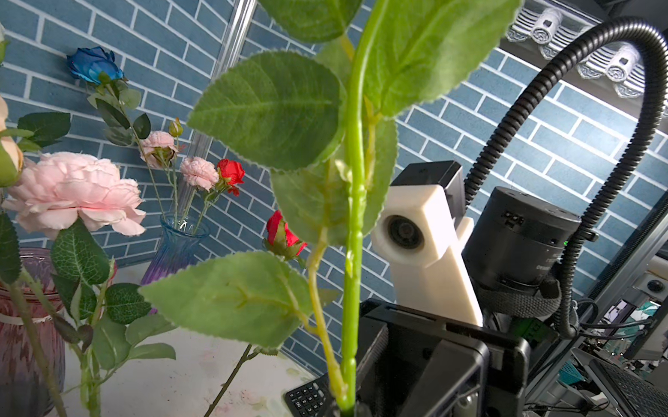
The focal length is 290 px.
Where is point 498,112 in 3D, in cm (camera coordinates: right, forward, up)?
(35.9, 64.6, 19.0)

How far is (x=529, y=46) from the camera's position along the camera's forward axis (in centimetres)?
62.8

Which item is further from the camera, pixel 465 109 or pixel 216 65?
pixel 216 65

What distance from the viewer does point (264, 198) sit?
827mm

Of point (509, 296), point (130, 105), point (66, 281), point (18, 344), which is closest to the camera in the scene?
point (509, 296)

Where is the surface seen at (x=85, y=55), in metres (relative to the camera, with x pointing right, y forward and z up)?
(-0.374, 0.489, 0.212)

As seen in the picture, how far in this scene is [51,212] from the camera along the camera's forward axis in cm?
19.2

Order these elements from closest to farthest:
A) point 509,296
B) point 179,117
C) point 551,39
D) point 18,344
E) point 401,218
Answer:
point 401,218, point 509,296, point 18,344, point 551,39, point 179,117

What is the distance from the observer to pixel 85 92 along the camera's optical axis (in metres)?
0.573

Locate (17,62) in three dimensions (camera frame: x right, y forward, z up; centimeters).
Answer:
(-46.7, 48.3, 19.9)

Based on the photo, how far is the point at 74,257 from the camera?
210 millimetres

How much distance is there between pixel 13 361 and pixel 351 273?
0.490 metres

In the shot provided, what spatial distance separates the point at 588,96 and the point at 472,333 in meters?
0.697

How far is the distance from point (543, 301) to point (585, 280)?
0.639 metres

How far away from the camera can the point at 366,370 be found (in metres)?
0.135

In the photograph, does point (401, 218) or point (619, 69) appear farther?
point (619, 69)

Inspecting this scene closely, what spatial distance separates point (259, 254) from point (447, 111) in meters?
0.683

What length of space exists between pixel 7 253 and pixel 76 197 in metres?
0.045

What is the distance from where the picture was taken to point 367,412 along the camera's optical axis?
0.080 m

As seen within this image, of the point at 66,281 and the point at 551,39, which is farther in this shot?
the point at 551,39

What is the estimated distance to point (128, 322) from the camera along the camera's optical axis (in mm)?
216

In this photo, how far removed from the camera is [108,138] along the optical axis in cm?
52.7

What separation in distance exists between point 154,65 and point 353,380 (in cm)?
77.1
